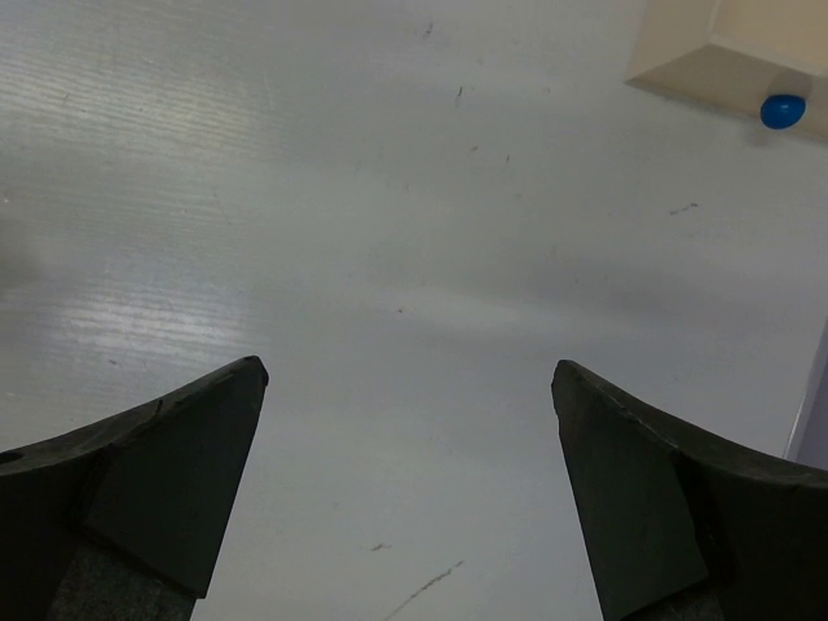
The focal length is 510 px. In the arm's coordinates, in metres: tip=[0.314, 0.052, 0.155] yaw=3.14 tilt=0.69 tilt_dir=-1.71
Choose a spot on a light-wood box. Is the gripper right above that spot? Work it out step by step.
Light-wood box: pixel (725, 52)
Spot straight below the gripper: (389, 292)
Error right in the image ≈ 0.144 m
Error up in the image ≈ 0.113 m
Image right, in the arm's axes = (cos(yaw), sin(yaw)) = (cos(3.14), sin(3.14)) = (-1.000, 0.002)
Image up, in the arm's axes = (-sin(yaw), cos(yaw)) = (-0.002, -1.000)
Move = error right * image right + error up * image up = 0.144 * (-1.000, 0.002) + 0.113 * (-0.002, -1.000) = (-0.144, -0.113) m
Target = tip + move = (0.314, 0.052) + (-0.144, -0.113) = (0.170, -0.061) m
Distance to move = sqrt((-0.144)^2 + (-0.113)^2) = 0.183 m
Lined up (within 0.02 m)? 0.183 >= 0.02, so no
